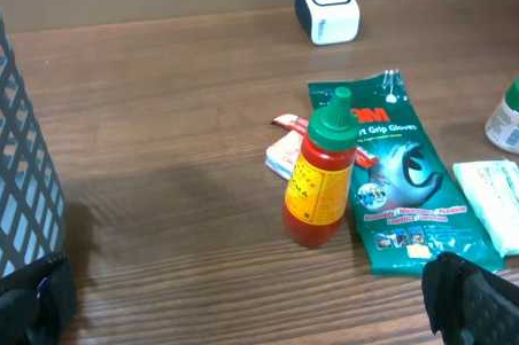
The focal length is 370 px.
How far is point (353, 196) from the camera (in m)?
0.413
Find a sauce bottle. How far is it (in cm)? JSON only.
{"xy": [316, 195], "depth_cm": 32.6}
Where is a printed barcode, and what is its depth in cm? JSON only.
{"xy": [512, 140], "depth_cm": 46.7}
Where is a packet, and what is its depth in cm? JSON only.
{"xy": [514, 218], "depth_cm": 37.8}
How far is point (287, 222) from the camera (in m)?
0.371
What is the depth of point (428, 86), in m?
0.583
